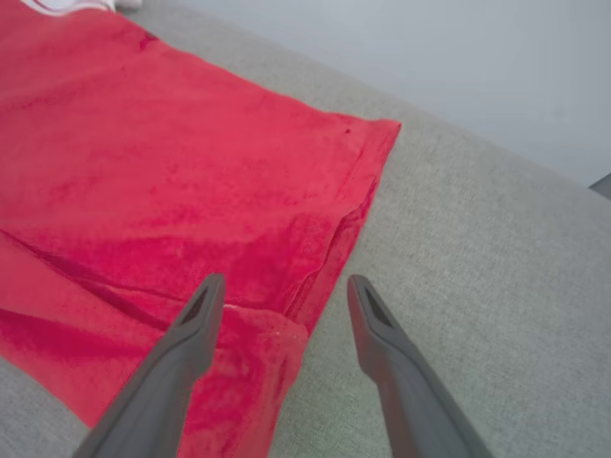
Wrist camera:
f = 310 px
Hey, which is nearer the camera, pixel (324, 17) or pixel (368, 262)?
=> pixel (368, 262)
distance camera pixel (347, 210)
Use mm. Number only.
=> 194
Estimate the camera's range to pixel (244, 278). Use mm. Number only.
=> 169
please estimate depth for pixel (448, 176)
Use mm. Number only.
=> 240
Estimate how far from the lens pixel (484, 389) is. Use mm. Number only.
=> 175
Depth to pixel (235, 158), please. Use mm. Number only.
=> 207
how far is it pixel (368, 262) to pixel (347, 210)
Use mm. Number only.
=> 34
